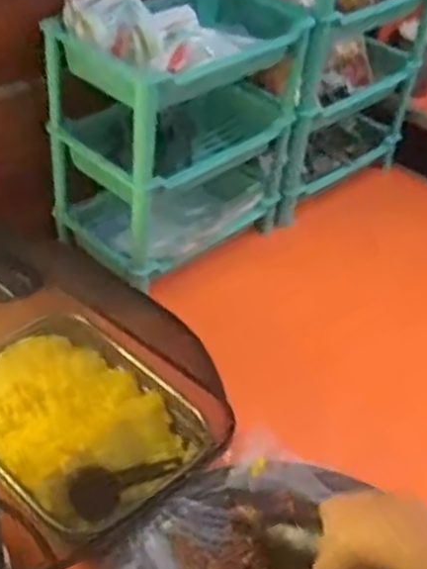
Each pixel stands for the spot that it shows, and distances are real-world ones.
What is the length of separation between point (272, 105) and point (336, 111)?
0.11 metres

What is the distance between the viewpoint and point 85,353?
0.88 metres

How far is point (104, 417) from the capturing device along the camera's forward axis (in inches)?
32.49

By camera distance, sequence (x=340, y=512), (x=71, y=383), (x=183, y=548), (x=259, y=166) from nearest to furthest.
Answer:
(x=340, y=512) < (x=183, y=548) < (x=71, y=383) < (x=259, y=166)

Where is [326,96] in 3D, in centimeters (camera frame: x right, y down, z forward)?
(18.7, -31.1, 125.0)

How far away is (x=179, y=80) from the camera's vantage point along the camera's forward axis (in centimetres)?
84.0

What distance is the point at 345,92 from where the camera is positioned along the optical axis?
4.099 ft

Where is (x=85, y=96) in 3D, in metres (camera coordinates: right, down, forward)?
(-0.178, -0.259, 1.018)

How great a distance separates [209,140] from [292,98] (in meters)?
0.14

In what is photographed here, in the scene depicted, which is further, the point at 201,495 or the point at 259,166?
the point at 259,166

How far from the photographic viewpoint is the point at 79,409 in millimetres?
826

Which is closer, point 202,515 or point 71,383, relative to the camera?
point 202,515

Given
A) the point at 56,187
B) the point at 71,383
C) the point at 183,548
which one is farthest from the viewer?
the point at 56,187

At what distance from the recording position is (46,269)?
3.405 feet

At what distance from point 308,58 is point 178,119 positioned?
20.3cm

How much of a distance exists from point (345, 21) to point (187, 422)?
0.61m

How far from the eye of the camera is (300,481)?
0.74 meters

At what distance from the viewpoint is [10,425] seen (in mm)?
788

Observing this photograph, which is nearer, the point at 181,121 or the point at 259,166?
the point at 181,121

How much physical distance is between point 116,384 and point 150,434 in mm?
78

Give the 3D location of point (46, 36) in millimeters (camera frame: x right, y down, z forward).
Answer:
(-208, -307, 919)

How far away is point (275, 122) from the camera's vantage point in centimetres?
109.8
